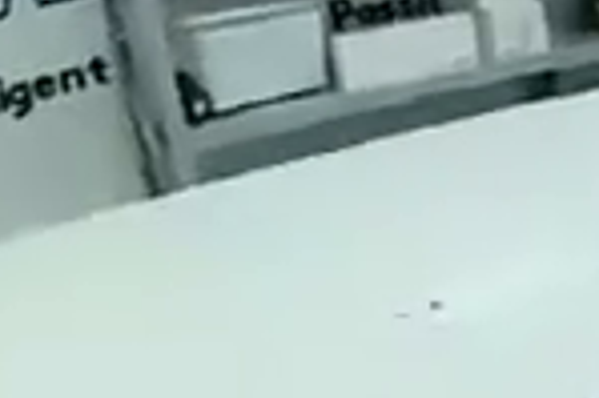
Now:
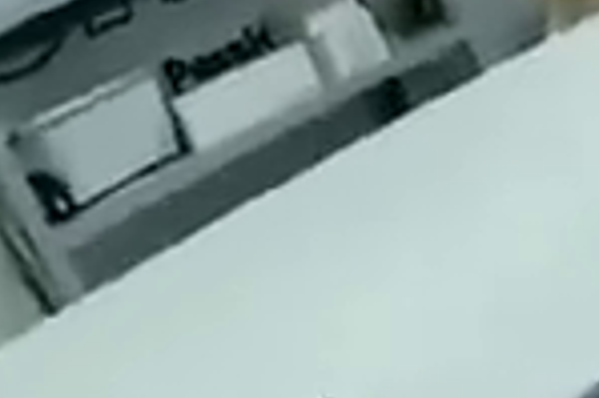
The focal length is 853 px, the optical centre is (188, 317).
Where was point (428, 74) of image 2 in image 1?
[583, 73]
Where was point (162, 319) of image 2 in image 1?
[291, 214]
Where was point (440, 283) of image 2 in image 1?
[563, 238]
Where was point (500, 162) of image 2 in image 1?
out of view
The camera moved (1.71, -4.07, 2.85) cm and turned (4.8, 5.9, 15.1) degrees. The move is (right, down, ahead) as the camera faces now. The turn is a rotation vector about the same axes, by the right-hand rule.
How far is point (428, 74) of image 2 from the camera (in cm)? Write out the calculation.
In image 1: (583, 73)
Lens distortion: too large to triangulate
Depth by eye ≈ 300.4 cm
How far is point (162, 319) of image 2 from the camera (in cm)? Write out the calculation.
In image 1: (291, 214)
Lens distortion: small
Corrected for the turn = (291, 214) rotated by (-4.8, -5.9, -15.1) degrees = (183, 274)
Shift in y = 274 - 319 = -45 px
Pixels from centre = 274 - 317 = -43 px
Depth = (focal length * move down - pixels from centre * move ahead) / shift = (853 * (-4.07) - (-43) * 2.85) / (-45) = (-3471.71 - (-122.55)) / (-45) = -3349.16 / (-45) = 74.4 cm
